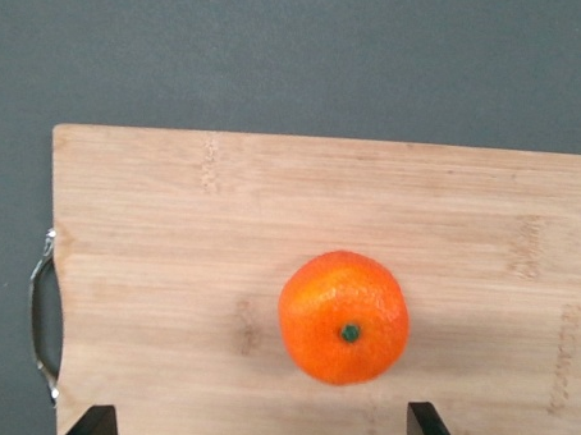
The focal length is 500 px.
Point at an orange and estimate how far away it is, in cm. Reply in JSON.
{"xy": [341, 307], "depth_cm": 23.5}
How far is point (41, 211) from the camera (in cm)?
30.0
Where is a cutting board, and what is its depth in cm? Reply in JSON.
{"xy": [184, 227], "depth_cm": 28.7}
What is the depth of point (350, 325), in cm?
23.6
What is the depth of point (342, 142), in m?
0.277
